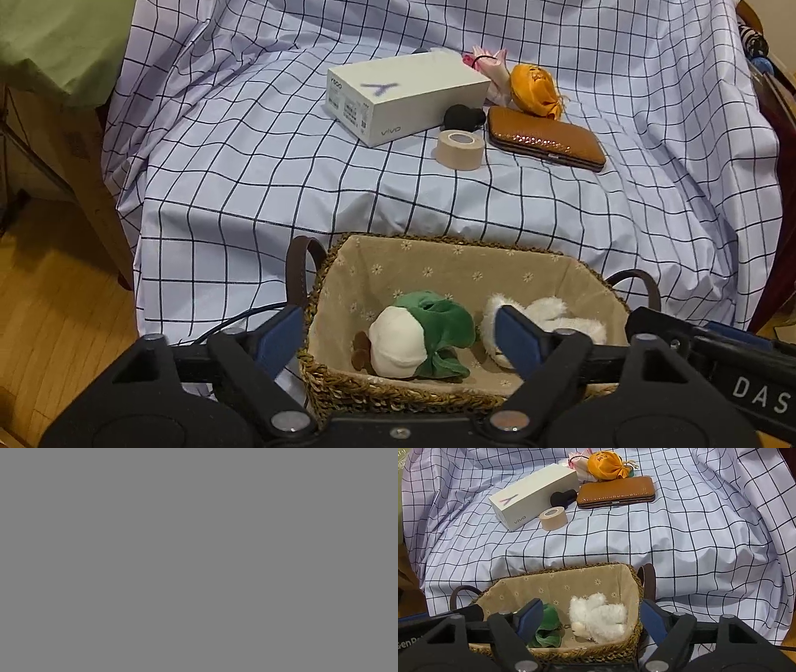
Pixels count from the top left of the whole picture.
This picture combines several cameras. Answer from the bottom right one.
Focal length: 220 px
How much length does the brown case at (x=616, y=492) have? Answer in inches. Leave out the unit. 6.0
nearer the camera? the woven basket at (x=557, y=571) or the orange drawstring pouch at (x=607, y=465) woven basket
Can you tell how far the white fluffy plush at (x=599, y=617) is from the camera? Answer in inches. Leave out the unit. 10.6
